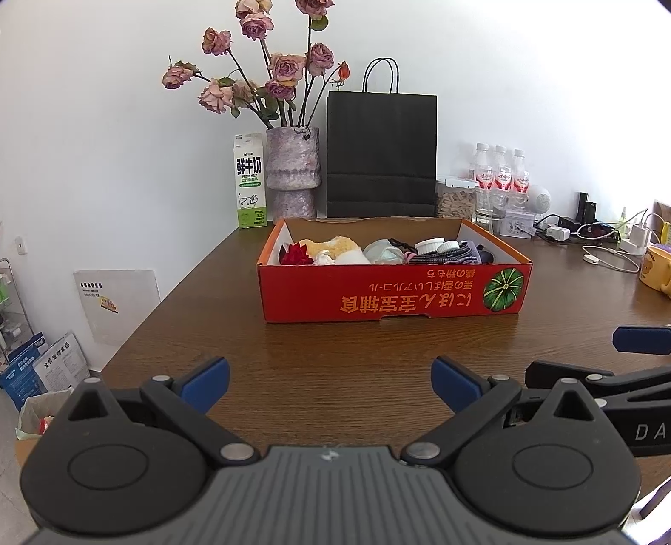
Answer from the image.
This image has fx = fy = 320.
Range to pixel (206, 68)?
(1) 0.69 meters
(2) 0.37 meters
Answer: (1) 0.69 meters
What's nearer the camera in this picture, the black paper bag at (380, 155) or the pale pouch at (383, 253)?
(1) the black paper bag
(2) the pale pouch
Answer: (2) the pale pouch
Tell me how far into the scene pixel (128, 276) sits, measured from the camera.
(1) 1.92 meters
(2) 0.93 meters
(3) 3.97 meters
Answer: (2) 0.93 meters
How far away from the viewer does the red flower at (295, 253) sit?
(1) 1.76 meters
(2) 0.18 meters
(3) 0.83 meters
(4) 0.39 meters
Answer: (4) 0.39 meters
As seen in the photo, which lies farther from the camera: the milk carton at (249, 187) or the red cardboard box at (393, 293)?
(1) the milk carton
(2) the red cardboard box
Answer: (1) the milk carton
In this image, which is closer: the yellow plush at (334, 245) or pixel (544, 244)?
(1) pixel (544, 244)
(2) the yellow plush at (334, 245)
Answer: (2) the yellow plush at (334, 245)
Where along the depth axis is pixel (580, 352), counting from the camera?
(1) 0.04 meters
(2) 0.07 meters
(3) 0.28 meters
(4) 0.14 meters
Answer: (3) 0.28 meters
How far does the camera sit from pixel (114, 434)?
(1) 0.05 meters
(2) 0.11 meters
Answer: (1) 0.05 meters
